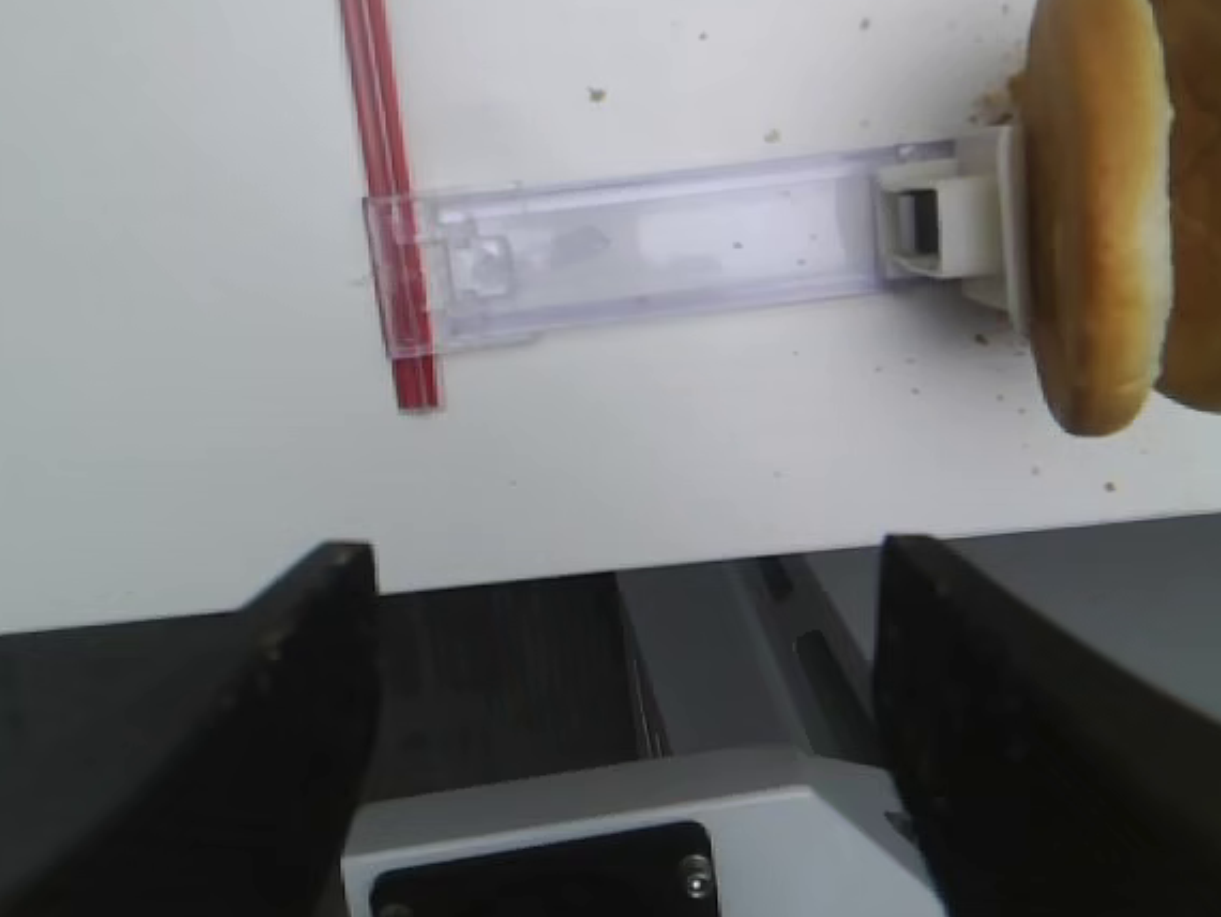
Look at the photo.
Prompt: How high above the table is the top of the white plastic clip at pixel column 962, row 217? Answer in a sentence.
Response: Its top is 6.1 centimetres up.

